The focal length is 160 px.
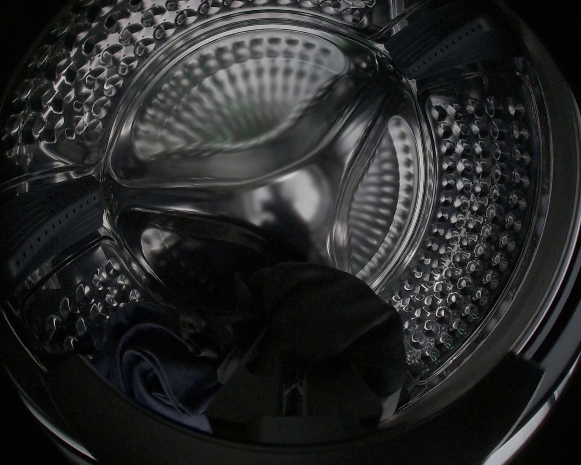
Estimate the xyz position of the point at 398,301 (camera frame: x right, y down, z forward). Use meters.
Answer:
(0.201, 0.130, 0.241)

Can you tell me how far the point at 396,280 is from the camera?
0.841ft

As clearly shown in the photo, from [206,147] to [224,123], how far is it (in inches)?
1.20

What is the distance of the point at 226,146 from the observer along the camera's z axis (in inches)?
5.45

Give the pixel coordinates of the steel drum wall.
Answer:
(478,182)

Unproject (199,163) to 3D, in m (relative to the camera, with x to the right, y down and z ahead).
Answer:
(-0.094, -0.071, 0.143)

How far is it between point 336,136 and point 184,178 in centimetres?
16.9

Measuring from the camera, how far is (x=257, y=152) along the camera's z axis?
0.144m

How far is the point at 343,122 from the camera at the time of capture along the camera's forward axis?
0.472ft

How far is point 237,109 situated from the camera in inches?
4.90

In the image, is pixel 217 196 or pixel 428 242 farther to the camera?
pixel 428 242

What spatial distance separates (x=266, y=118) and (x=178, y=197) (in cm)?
12.6

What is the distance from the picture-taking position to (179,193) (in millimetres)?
149

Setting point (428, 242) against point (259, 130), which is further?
point (428, 242)

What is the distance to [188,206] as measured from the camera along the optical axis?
0.155 metres

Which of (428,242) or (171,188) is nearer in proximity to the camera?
(171,188)

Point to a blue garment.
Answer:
(151, 368)

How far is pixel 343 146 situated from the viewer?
0.505 feet

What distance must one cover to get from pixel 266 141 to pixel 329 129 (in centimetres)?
6.7

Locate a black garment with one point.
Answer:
(327,320)
